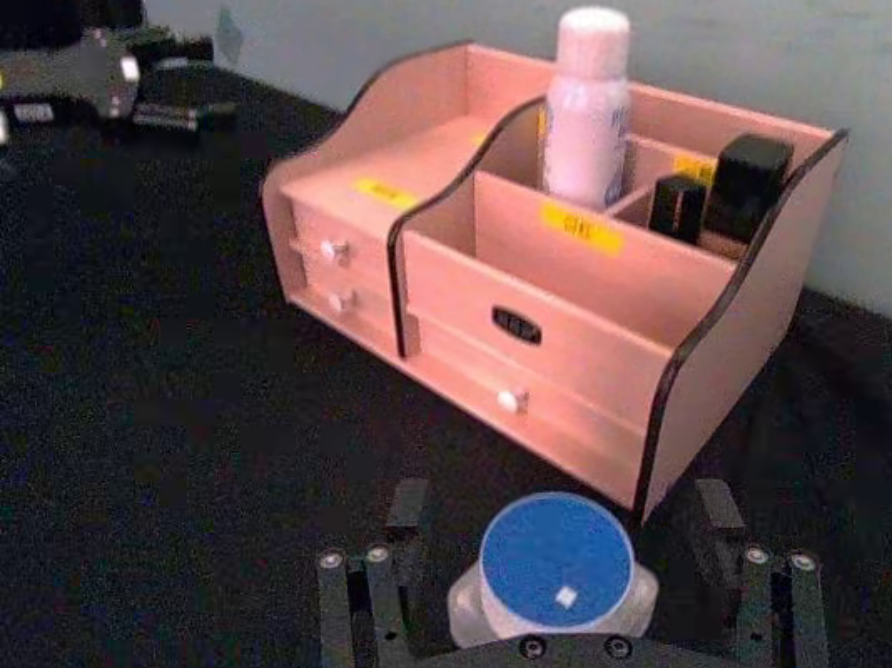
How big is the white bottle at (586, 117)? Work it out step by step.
Physical span ≈ 9.8 cm
Opposite edges: (582, 203), (593, 7)
Span in pixels = √((593 - 582)² + (203 - 7)²) = 196 px
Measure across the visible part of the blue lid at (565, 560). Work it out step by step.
Physical span ≈ 5.2 cm
Opposite edges: (481, 560), (632, 560)
Span in pixels = 632 - 481 = 151 px
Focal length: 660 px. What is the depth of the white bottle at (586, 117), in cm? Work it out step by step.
Distance = focal length × physical span / span in pixels = 660 × 9.8 / 196 = 33.0 cm
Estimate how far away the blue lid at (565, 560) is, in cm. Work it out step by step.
Distance = focal length × physical span / span in pixels = 660 × 5.2 / 151 = 22.7 cm
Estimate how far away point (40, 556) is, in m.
0.283
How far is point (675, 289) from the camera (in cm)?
31.9
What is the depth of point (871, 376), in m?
0.391
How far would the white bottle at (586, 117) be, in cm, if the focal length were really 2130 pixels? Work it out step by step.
Distance = focal length × physical span / span in pixels = 2130 × 9.8 / 196 = 106.5 cm
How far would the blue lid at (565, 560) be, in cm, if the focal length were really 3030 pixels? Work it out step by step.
Distance = focal length × physical span / span in pixels = 3030 × 5.2 / 151 = 104.3 cm
